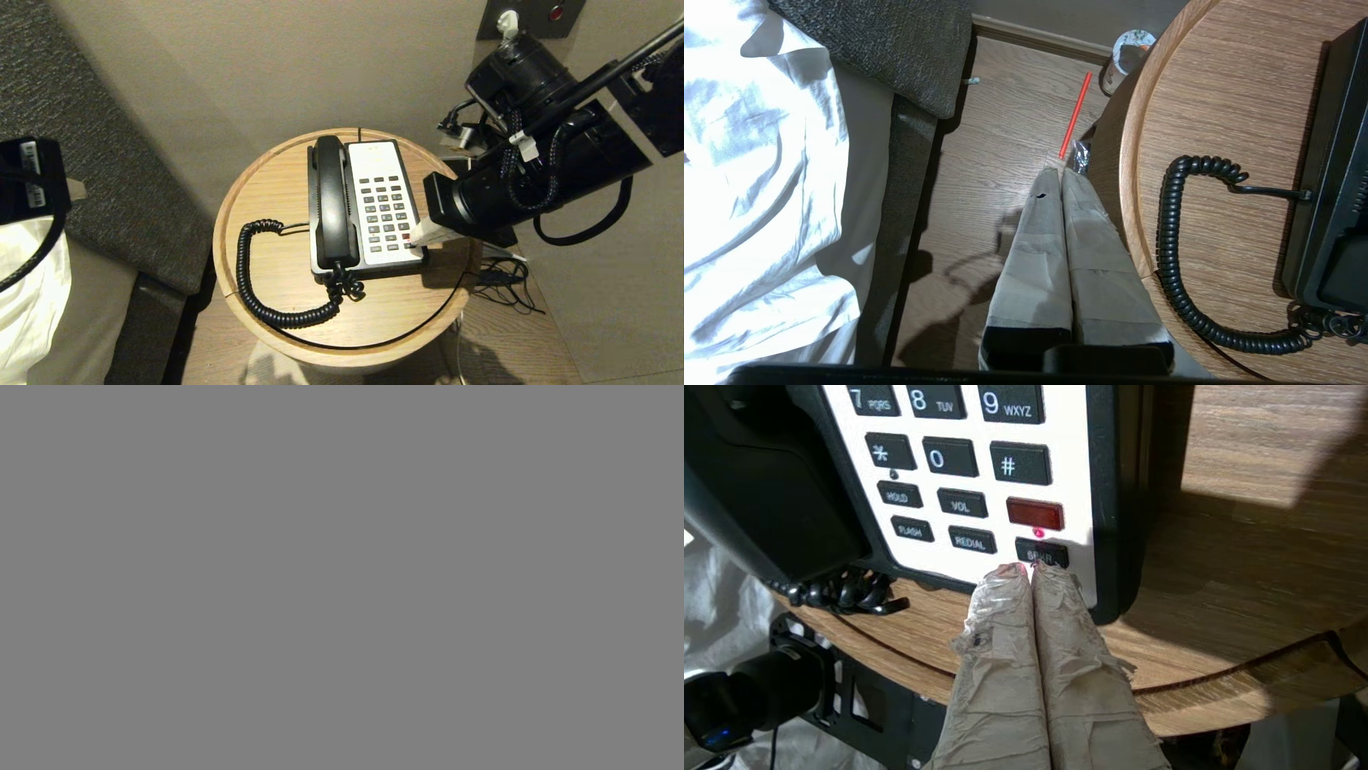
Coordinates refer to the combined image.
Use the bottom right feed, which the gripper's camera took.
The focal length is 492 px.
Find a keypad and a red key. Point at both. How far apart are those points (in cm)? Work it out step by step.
Keypad: pixel (953, 454), depth ≈ 12.4 cm
Red key: pixel (1036, 513), depth ≈ 12.5 cm
Gap in the image plane ≈ 2.6 cm
Depth gap = 12.5 - 12.4 = 0.1 cm
Total distance = sqrt(gap in the image plane^2 + depth gap^2) = sqrt(2.6^2 + 0.1^2) = 2.6 cm
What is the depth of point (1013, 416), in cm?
10.9
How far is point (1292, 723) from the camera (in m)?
0.550
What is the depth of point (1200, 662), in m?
0.161
